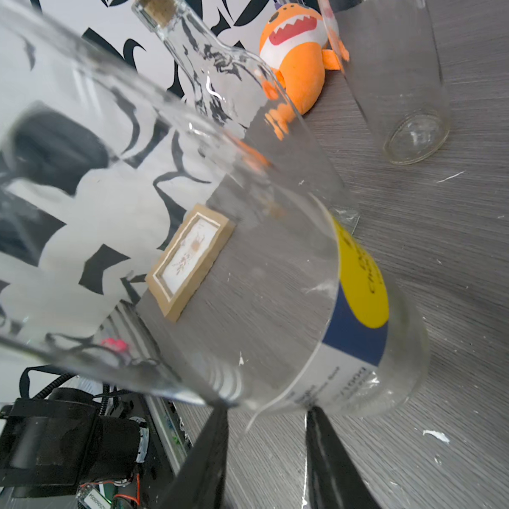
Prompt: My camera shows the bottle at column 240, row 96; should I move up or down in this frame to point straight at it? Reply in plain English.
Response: To line up on the bottle at column 240, row 96, the camera view shows the gripper should go up.

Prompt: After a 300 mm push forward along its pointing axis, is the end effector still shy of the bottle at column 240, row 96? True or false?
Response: False.

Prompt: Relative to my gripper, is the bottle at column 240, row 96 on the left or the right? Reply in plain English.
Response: To line up with the bottle at column 240, row 96, the gripper must shift left.

